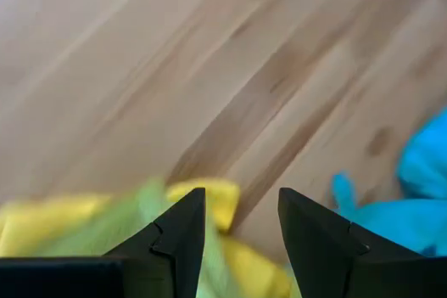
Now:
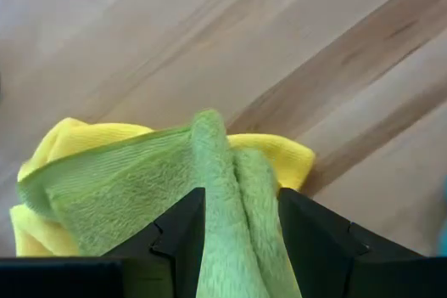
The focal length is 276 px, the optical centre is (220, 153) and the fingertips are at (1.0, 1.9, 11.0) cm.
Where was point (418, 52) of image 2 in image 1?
[295, 96]
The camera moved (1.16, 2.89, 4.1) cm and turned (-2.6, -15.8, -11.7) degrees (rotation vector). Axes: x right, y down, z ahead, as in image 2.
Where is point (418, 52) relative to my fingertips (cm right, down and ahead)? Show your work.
Same point in image 1: (295, 96)
Lens distortion: small
Without the rotation = (295, 96) rotated by (2.6, 15.8, 11.7) degrees = (400, 102)
Shift in y = 102 - 52 = 50 px
Pixels from centre = 102 - 153 = -51 px
Depth = (focal length * move down - pixels from centre * move ahead) / shift = (276 * 2.89 - (-51) * 4.1) / 50 = (797.64 - (-209.1)) / 50 = 1006.74 / 50 = 20.1 cm
Right of the camera ~ 14.6 cm
Down from the camera ~ -7.5 cm
From the fingertips = (right, down, depth) - fingertips = (14.6, -7.5, 20.1) - (1.0, 1.9, 11.0) = (13.6, -9.4, 9.1) cm
Would closing now pinch that exact spot? no
